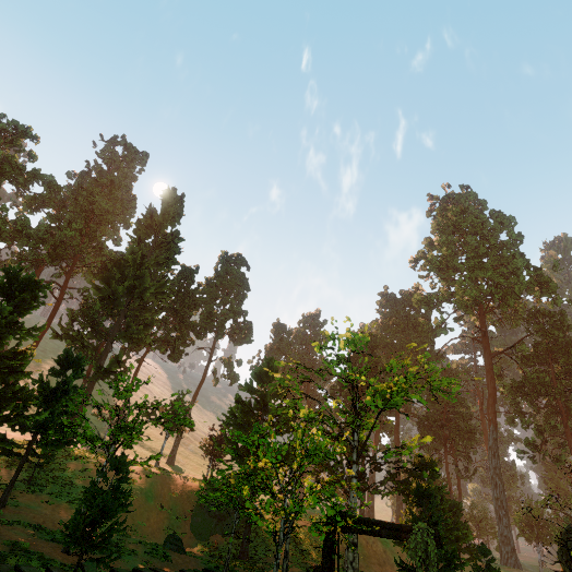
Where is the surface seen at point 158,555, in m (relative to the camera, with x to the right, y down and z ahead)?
(-6.84, 14.39, 19.17)

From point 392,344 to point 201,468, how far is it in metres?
33.5

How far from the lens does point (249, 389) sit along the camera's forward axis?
29.9 m

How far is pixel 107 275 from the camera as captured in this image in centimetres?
3793

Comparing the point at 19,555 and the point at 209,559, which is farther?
the point at 209,559

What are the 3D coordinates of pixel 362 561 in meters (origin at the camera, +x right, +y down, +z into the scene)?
(6.78, 24.32, 31.70)

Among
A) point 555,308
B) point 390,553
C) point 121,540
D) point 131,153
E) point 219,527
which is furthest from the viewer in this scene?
point 555,308

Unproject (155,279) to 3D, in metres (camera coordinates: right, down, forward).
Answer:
(-15.98, -0.83, 42.62)

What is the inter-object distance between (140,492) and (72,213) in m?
29.0

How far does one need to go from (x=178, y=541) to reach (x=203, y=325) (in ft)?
87.8

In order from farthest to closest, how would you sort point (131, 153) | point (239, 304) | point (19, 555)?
point (131, 153)
point (239, 304)
point (19, 555)

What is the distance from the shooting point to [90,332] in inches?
1566

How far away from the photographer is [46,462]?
23964 mm

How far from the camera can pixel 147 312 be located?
41454mm

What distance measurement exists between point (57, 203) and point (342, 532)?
4939 centimetres

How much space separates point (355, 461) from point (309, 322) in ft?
154

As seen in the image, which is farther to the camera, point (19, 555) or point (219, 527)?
point (219, 527)

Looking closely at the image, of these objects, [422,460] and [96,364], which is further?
[96,364]

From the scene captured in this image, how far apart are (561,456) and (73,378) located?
1823 inches

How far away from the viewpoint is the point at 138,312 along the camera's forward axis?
41.2 meters

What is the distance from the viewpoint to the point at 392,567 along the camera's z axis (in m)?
32.5

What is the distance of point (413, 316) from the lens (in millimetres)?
59986

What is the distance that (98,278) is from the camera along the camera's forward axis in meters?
39.0
